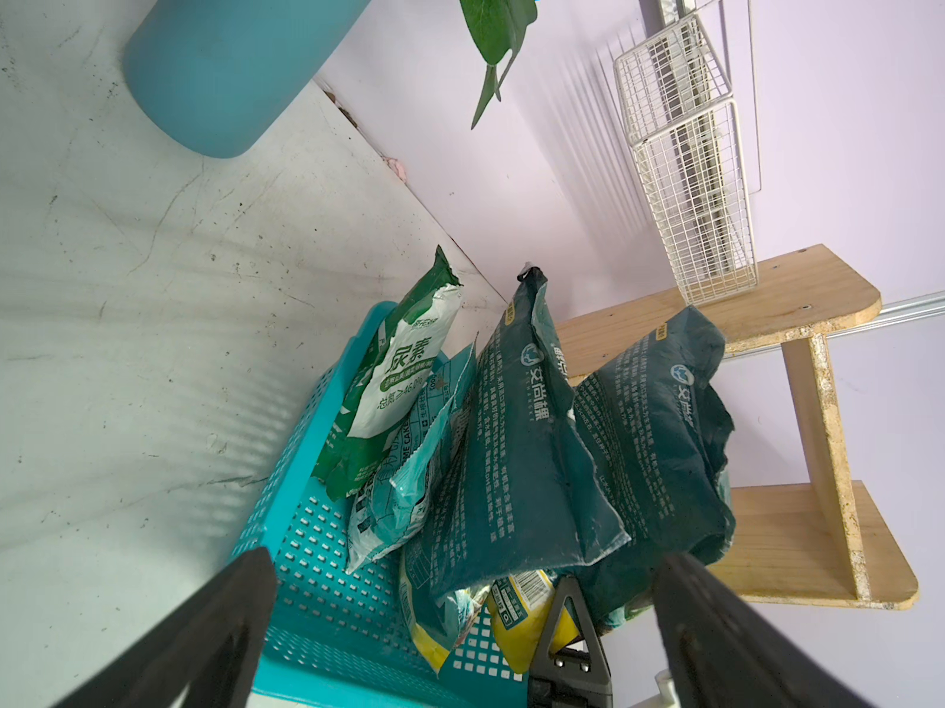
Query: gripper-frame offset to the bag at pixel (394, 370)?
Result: 5.3 centimetres left; 5.1 centimetres down; 18.2 centimetres forward
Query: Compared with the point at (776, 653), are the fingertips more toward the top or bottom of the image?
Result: top
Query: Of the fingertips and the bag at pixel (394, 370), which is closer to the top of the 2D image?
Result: the bag at pixel (394, 370)
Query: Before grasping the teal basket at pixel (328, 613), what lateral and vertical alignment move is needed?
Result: 12.2 centimetres left; 25.7 centimetres down
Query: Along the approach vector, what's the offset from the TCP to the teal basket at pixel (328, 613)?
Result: ~14.8 centimetres
